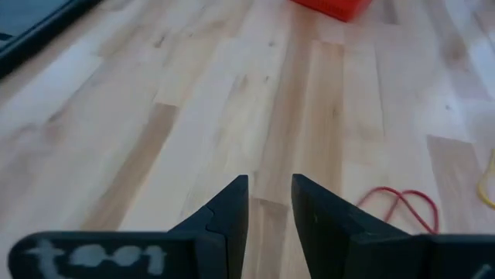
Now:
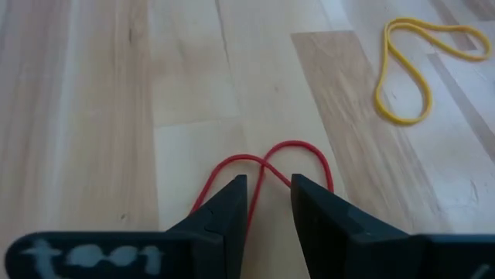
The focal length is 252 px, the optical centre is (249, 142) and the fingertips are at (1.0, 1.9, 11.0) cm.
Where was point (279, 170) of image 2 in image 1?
[410, 205]
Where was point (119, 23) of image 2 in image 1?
[328, 105]
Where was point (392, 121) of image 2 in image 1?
[489, 205]
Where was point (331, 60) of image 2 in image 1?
[451, 157]
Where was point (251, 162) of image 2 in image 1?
[391, 193]
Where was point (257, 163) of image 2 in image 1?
[395, 194]
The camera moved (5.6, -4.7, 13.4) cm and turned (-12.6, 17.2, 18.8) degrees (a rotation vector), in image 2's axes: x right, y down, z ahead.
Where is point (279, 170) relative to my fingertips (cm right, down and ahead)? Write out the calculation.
Same point in image 1: (410, 205)
Lens distortion: small
Without the rotation = (410, 205) rotated by (12.6, -17.2, -18.8) degrees = (320, 109)
Shift in y = 109 − 170 = -61 px
Pixels from centre = 109 − 142 = -33 px
Depth = (focal length × move down − pixels from centre × move ahead) / shift = (252 × (-4.7) − (-33) × 13.4) / (-61) = (-1184.4 − (-442.2)) / (-61) = -742.2 / (-61) = 12.2 cm
Right of the camera = (x − centre x) × depth / focal length = (279 − 249) × 12.2 / 252 = 1.5 cm
Down from the camera = (y − centre y) × depth / focal length = (170 − 142) × 12.2 / 252 = 1.4 cm
Offset = (right, down, depth) − fingertips = (1.5, 1.4, 12.2) − (1.0, 1.9, 11.0) = (0.5, -0.5, 1.2) cm
If I closed now, would that point be between the fingertips? maybe
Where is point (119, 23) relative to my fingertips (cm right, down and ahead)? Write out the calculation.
Same point in image 1: (328, 105)
Lens distortion: small
Without the rotation = (328, 105) rotated by (12.6, -17.2, -18.8) degrees = (228, 37)
Shift in x = 228 − 119 = 109 px
Pixels from centre = 228 − 249 = -21 px
Depth = (focal length × move right − pixels from centre × move ahead) / shift = (252 × 5.6 − (-21) × 13.4) / 109 = (1411.2 − (-281.4)) / 109 = 1692.6 / 109 = 15.5 cm
Right of the camera = (x − centre x) × depth / focal length = (119 − 249) × 15.5 / 252 = -8.0 cm
Down from the camera = (y − centre y) × depth / focal length = (23 − 142) × 15.5 / 252 = -7.3 cm
Offset = (right, down, depth) − fingertips = (-8.0, -7.3, 15.5) − (1.0, 1.9, 11.0) = (-9.0, -9.2, 4.5) cm
If I closed now, would that point be between the fingertips? no
